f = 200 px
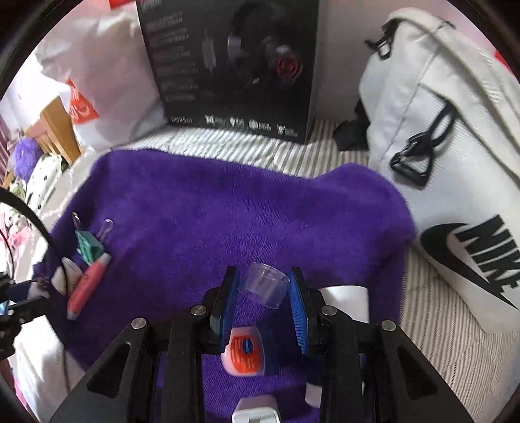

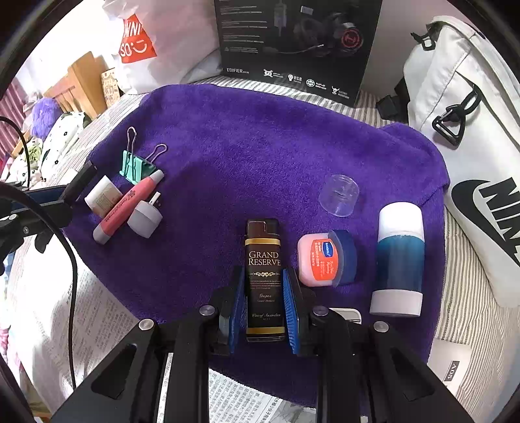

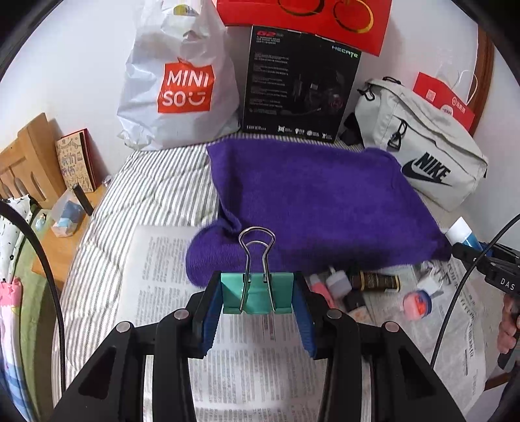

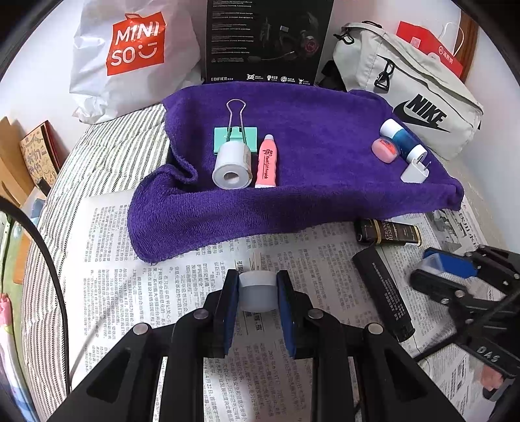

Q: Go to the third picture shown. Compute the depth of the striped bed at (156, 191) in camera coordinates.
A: roughly 26.3 centimetres
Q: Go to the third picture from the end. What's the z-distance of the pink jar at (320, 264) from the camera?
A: roughly 11.2 centimetres
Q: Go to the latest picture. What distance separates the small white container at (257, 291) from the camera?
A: roughly 10.7 centimetres
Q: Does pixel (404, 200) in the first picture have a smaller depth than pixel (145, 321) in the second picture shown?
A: no
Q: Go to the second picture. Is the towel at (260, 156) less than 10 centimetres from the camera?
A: no
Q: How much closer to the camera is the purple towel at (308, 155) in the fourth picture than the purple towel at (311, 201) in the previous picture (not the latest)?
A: 7.6 centimetres
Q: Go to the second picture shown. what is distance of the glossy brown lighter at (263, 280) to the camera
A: roughly 11.6 centimetres
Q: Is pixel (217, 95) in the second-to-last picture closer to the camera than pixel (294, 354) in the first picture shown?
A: no
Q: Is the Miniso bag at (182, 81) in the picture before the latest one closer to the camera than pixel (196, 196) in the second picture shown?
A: no
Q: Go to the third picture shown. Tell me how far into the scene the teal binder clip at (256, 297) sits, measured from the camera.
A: roughly 10.9 centimetres
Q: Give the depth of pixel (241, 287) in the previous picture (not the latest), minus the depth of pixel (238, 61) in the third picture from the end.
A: -11.6 centimetres
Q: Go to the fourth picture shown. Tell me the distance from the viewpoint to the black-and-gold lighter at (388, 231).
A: roughly 14.3 centimetres
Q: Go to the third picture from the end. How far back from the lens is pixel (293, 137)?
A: roughly 17.8 centimetres
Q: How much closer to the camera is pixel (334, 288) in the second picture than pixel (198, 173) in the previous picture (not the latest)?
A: 17.2 centimetres
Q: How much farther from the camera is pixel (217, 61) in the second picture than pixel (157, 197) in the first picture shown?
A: 5.8 centimetres
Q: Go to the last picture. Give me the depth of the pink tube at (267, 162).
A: roughly 16.3 centimetres
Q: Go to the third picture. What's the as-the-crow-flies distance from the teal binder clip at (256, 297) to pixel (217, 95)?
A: roughly 29.6 centimetres
